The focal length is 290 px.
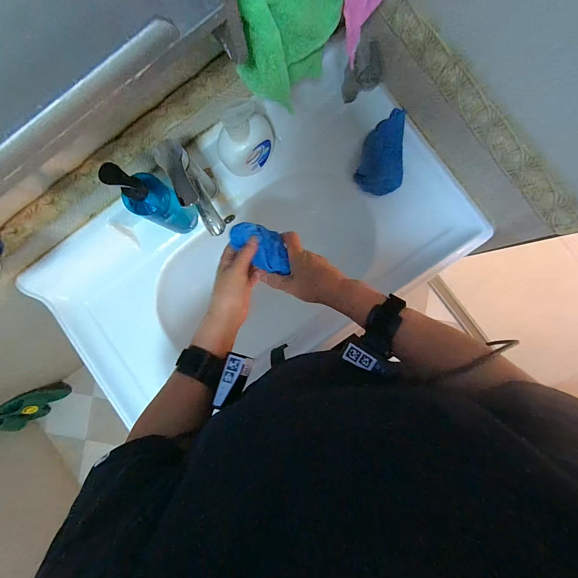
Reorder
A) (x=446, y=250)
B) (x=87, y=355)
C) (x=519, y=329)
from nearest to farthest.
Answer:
1. (x=446, y=250)
2. (x=87, y=355)
3. (x=519, y=329)

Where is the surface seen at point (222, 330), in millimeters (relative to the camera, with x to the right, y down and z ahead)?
(-88, 55, 386)

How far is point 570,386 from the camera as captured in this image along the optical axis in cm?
122.7

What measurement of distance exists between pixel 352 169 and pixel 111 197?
465 mm

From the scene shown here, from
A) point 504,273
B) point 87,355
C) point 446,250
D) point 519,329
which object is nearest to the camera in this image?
point 446,250

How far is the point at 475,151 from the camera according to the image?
521mm

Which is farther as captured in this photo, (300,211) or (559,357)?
(559,357)

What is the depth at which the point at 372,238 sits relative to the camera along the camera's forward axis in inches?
23.19

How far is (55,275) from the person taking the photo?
0.57m

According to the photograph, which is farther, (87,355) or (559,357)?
(559,357)

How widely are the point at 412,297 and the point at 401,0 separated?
3.620 ft

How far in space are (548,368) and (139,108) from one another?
5.857 ft

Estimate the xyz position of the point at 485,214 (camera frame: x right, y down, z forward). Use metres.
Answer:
(0.365, -0.138, 0.538)

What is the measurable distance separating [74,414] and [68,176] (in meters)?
1.53

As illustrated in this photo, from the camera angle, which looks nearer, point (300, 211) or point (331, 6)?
point (331, 6)

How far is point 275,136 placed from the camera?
0.58 metres

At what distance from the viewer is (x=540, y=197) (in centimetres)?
42.8

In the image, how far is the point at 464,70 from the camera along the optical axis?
410 mm

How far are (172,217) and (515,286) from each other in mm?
1647

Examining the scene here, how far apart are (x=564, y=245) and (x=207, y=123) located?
1614 millimetres

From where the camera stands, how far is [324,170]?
601mm

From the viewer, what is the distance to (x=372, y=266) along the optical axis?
0.59m

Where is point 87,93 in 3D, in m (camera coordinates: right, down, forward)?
(-0.153, -0.149, 0.221)
